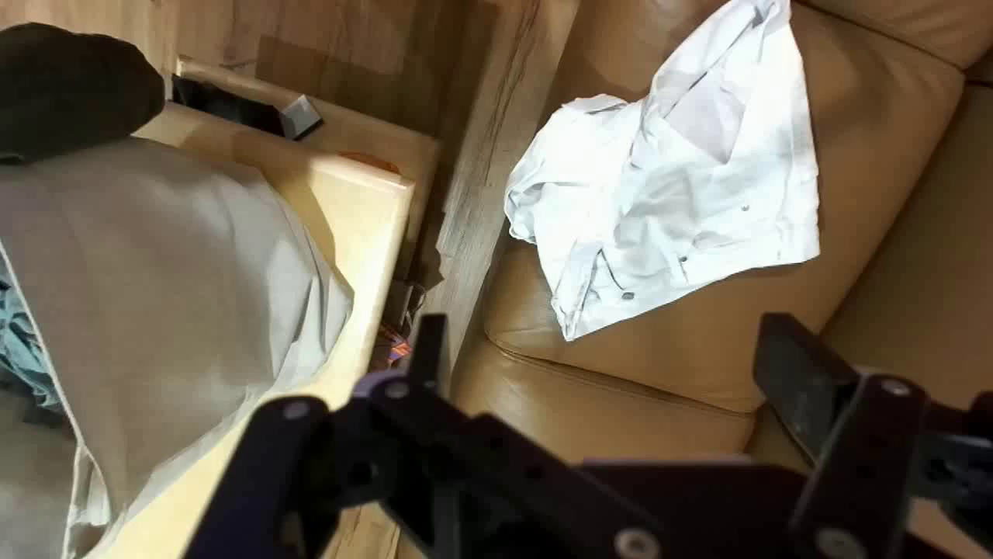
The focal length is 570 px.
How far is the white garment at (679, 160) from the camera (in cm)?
70.7
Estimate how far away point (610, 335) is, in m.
0.876
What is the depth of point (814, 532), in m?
0.072
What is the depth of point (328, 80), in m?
1.183
